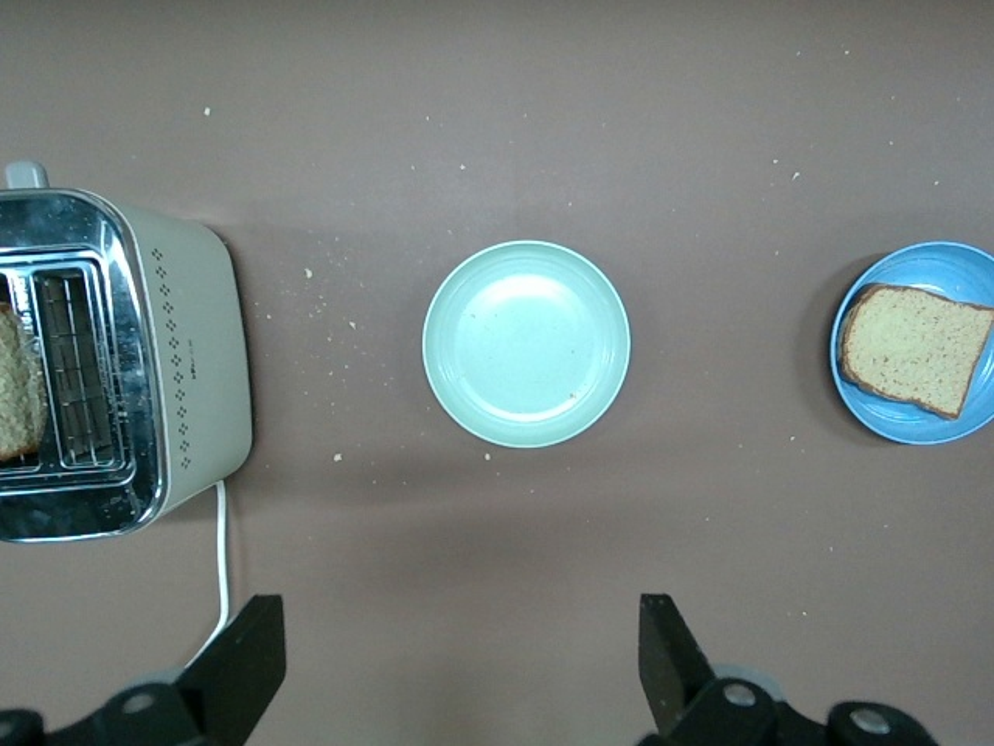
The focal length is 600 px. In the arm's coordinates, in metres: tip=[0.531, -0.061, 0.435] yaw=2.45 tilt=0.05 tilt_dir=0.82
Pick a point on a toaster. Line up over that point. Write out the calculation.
Toaster: at (118, 291)
Where the gripper would land: (493, 380)
Gap right in the picture: about -0.252 m
Gap up in the picture: about 0.091 m
Picture right, in the arm's axes = (cos(yaw), sin(yaw)) = (cos(2.45), sin(2.45)) = (-0.770, 0.638)
Picture up, in the arm's axes = (-sin(yaw), cos(yaw)) = (-0.638, -0.770)
Move = gap right * picture right + gap up * picture up = -0.252 * (-0.770, 0.638) + 0.091 * (-0.638, -0.770) = (0.136, -0.231) m
New position = tip + move = (0.531, -0.061) + (0.136, -0.231) = (0.667, -0.292) m
Length of the move = sqrt(0.136^2 + (-0.231)^2) = 0.268 m
Lined up before moving (within 0.02 m)? 0.268 >= 0.02, so no
